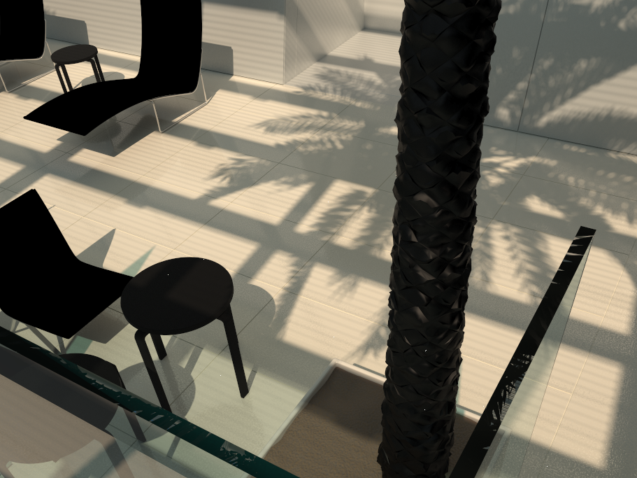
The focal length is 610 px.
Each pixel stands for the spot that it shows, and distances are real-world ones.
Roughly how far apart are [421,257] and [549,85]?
5.12 metres

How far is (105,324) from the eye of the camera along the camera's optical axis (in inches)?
183

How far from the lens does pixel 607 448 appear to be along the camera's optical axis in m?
3.48

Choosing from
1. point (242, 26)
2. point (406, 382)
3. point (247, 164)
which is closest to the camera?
point (406, 382)

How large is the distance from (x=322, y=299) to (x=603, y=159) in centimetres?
332

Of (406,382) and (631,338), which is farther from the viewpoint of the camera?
(631,338)

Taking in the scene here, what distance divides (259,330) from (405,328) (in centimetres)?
249

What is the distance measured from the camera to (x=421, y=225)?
6.10 feet

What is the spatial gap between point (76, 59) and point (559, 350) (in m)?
6.44

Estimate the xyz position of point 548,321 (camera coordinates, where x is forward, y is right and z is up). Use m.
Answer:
(0.68, 0.26, -0.09)

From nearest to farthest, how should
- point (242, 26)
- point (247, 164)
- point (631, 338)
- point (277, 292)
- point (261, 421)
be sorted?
1. point (261, 421)
2. point (631, 338)
3. point (277, 292)
4. point (247, 164)
5. point (242, 26)

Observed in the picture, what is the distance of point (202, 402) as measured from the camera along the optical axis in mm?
3955

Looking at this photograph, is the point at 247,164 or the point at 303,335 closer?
the point at 303,335

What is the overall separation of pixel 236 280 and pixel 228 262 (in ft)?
0.83

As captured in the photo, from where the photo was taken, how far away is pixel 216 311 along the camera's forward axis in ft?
11.6

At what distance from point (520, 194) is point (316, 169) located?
198cm

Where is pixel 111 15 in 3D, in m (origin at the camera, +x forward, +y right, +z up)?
(9.16, -2.89, 3.06)

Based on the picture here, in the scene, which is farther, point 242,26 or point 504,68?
point 242,26

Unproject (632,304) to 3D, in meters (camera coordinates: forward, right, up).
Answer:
(4.46, 2.31, -0.48)

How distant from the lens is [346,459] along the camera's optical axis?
9.26 feet

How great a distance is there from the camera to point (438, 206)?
1.81 meters

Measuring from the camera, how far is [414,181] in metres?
1.81

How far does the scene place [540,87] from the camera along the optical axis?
643 cm
